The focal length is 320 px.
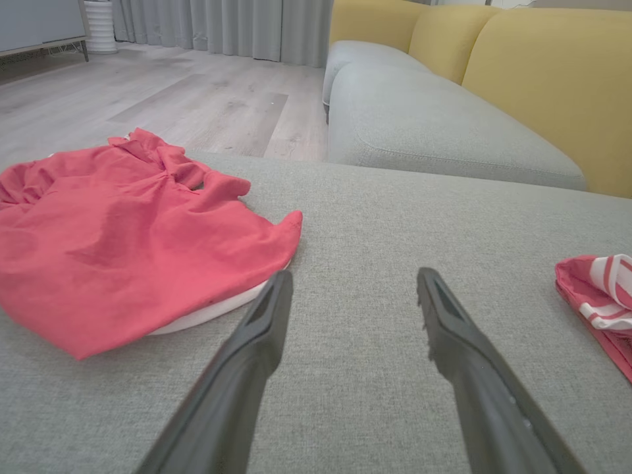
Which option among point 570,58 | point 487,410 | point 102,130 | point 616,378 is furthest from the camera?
point 102,130

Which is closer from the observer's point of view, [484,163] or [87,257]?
[87,257]

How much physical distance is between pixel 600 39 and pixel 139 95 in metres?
2.130

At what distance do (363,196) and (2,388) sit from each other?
0.307m

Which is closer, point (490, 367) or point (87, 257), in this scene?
point (490, 367)

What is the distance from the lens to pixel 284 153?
1439 mm

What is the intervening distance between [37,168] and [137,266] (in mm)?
151

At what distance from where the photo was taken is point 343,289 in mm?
234

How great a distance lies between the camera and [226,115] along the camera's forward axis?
5.898ft

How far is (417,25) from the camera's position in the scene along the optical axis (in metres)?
2.411

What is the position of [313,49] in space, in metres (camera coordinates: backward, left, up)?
(-3.481, 0.019, 1.980)

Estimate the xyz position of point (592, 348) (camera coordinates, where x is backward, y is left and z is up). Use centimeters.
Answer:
(-20.1, -19.6, -7.9)

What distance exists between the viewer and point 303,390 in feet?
0.579

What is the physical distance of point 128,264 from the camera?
0.750 feet

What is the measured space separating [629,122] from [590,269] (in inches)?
27.00

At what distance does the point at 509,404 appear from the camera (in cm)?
5.6

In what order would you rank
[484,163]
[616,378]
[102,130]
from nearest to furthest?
[616,378] → [484,163] → [102,130]

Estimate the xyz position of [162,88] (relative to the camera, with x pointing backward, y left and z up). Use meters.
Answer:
(-2.136, 0.949, 0.927)

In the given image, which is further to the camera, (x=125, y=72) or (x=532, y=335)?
(x=125, y=72)

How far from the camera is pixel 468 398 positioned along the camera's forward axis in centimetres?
6.5

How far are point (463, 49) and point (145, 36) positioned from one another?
335.4 cm

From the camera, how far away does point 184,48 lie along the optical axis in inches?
138.93

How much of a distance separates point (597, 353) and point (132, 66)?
10.258 ft
